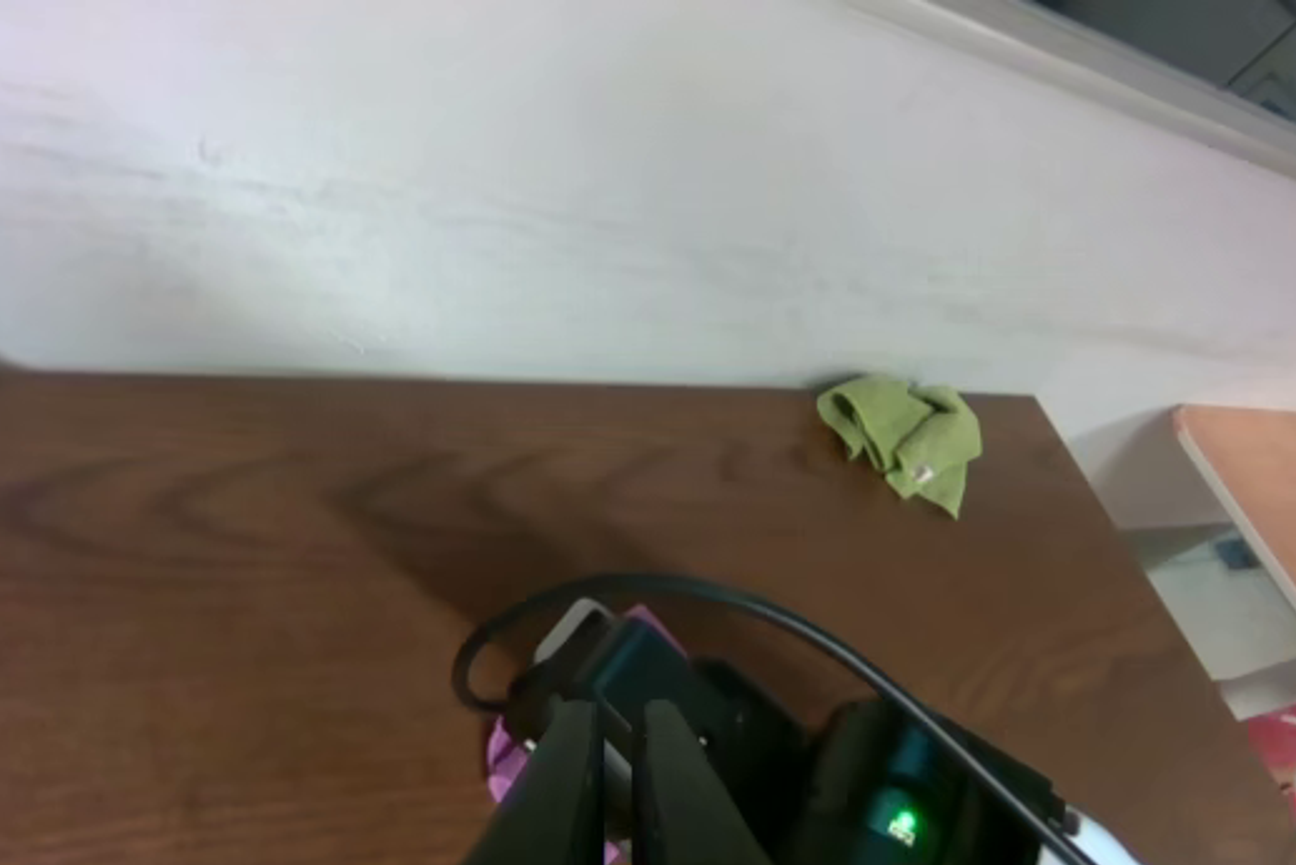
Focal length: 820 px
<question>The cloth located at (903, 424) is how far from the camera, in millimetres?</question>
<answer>Roughly 815 millimetres.</answer>
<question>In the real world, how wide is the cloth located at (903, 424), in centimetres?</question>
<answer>Probably around 9.8 centimetres.</answer>
